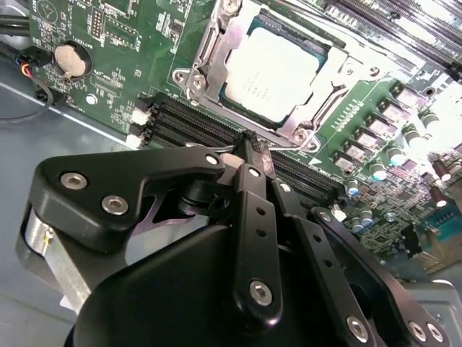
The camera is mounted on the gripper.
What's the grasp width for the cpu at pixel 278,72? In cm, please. About 4.8 centimeters.
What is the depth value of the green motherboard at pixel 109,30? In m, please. Around 0.168 meters.
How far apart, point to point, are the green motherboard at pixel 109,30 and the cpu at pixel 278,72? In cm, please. Around 10.3 centimeters.
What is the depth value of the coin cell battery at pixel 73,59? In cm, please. It's 17.8 centimeters away.
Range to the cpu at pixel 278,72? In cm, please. 15.5 centimeters.
